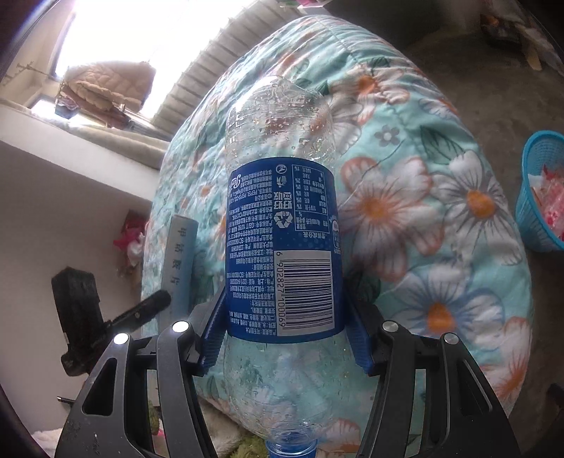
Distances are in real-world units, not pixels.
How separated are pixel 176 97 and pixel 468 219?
244.8 centimetres

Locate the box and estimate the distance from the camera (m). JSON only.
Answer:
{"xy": [182, 260], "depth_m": 0.207}

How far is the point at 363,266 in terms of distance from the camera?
100 millimetres

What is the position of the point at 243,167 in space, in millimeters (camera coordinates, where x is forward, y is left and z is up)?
(96, 20, 30)

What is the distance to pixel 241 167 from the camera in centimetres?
9.7

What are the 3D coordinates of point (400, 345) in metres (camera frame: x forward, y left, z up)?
(0.061, -0.040, -0.040)

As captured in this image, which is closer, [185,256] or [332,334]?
[332,334]

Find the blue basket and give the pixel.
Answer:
(539, 190)

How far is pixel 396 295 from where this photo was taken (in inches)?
3.38

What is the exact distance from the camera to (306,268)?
0.084 metres

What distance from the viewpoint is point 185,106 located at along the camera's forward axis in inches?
71.88

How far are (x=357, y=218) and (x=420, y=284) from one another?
45 mm

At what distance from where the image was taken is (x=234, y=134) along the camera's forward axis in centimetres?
11.4

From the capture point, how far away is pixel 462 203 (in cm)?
7.6

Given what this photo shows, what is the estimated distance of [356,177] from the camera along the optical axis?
111 mm

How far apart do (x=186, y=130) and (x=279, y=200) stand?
1.517 feet

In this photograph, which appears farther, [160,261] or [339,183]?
[160,261]

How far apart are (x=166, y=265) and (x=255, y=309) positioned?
0.160 m

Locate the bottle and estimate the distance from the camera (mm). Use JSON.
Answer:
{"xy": [282, 246], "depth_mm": 84}

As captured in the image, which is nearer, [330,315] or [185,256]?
[330,315]
